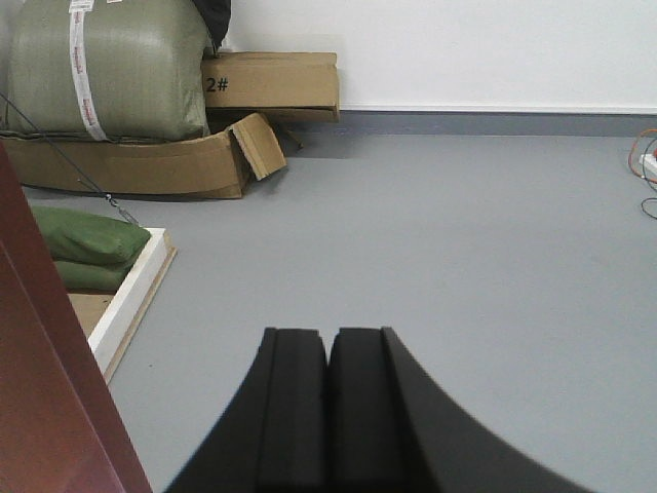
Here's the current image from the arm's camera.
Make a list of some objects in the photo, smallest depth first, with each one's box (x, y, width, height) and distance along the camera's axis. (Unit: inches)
- reddish brown panel: [0, 145, 151, 348], 20.6 in
- white wooden frame: [88, 228, 89, 154], 49.0 in
- green rolled bag: [32, 206, 119, 85], 53.9 in
- green folded fabric: [54, 260, 77, 32], 55.4 in
- green rolled bag: [5, 0, 203, 142], 63.5 in
- cardboard box: [2, 113, 284, 85], 69.4 in
- cardboard box: [202, 52, 137, 70], 74.2 in
- white power strip: [640, 154, 17, 23], 77.1 in

